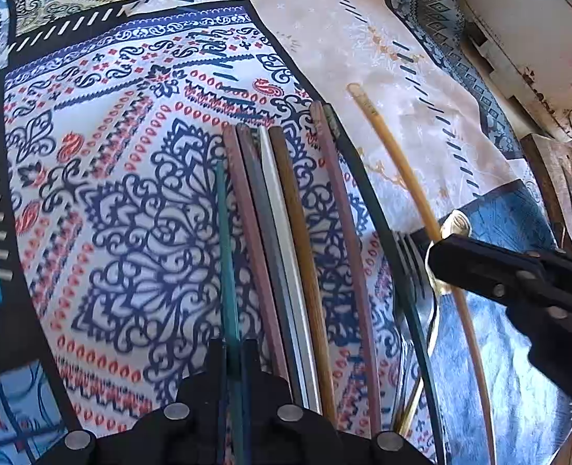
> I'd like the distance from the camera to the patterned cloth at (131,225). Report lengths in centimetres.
roughly 12.4 centimeters
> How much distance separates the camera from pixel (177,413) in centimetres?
roughly 6.9 centimeters
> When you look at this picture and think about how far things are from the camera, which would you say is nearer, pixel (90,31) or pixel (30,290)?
pixel (30,290)
